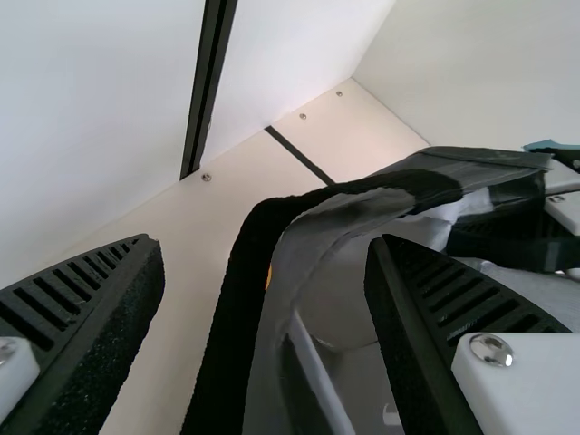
the surface at (204, 332) depth estimate: 42.9 cm.
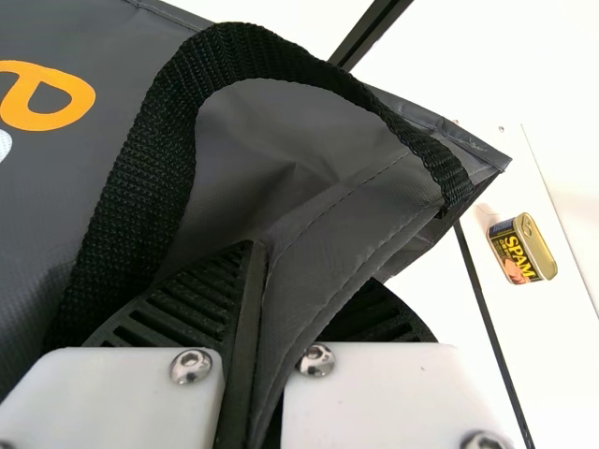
the surface at (552, 101) depth estimate: 66.3 cm.
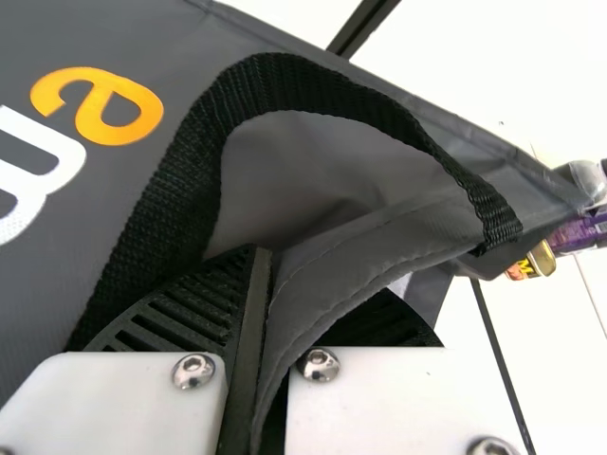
the surface at (542, 130) depth estimate: 69.2 cm.
